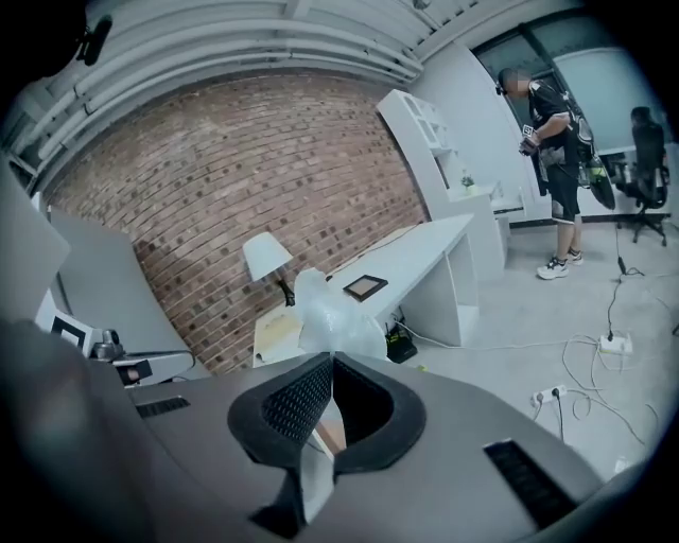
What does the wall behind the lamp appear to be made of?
The wall appears to be made of reddish-brown bricks.
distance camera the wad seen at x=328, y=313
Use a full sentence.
Seen from the camera, the wad seen at x=328, y=313 lies at a depth of 4.5 inches.
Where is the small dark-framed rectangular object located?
The small dark-framed rectangular object is on the white desk.
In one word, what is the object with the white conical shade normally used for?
Lighting
